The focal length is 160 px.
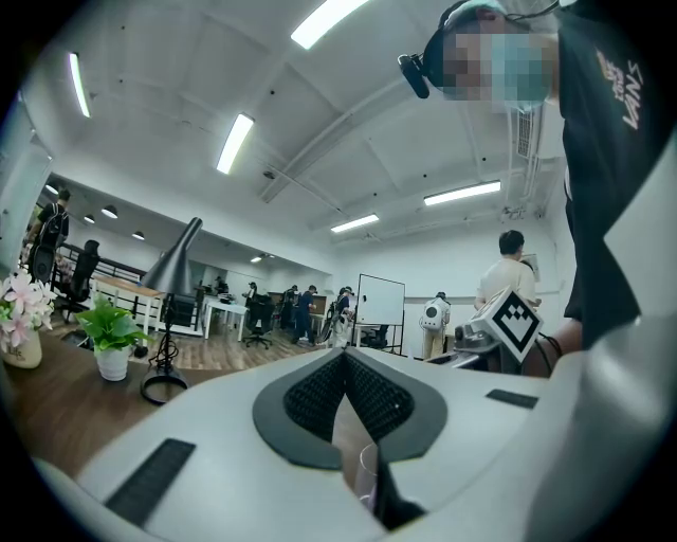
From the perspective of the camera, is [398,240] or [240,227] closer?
[240,227]

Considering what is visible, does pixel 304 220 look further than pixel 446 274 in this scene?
Yes

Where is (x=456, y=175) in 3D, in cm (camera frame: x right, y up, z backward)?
(201.7, 164.1, -215.2)

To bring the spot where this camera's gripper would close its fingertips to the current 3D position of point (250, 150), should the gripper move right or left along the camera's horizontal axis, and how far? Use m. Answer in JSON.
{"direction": "left", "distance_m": 1.719}

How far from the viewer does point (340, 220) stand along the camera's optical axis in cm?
390.5

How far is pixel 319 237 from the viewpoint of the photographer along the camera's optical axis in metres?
4.907

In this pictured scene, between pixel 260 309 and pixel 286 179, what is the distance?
8.712 feet

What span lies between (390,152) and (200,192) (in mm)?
3813

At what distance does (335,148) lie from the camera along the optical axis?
2.154 metres

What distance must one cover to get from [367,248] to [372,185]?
196.2 centimetres

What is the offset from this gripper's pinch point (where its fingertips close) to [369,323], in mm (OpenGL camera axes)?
(530, -897, -2628)

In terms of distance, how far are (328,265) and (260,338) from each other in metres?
2.892

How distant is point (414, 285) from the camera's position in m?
3.550

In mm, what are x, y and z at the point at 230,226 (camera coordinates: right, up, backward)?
(-2432, 984, -3085)

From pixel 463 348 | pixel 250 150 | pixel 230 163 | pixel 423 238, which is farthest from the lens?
pixel 423 238

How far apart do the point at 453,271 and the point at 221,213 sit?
5.208m

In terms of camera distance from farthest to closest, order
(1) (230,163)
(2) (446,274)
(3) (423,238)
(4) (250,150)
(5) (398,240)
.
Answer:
(5) (398,240), (3) (423,238), (2) (446,274), (4) (250,150), (1) (230,163)

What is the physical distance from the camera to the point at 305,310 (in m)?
3.831

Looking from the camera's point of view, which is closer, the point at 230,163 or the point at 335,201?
the point at 230,163

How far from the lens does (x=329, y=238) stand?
17.042 ft

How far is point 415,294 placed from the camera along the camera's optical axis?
3490 mm

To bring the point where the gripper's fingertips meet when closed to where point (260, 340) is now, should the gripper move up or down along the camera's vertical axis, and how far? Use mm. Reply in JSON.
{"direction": "down", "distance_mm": 1479}

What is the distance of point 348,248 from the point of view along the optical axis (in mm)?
5098

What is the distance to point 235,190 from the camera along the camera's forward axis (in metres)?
3.126

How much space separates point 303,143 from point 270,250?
250.0 cm

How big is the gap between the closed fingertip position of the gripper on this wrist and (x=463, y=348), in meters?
0.176

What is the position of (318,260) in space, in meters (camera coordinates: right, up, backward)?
(-0.626, 0.282, -4.827)
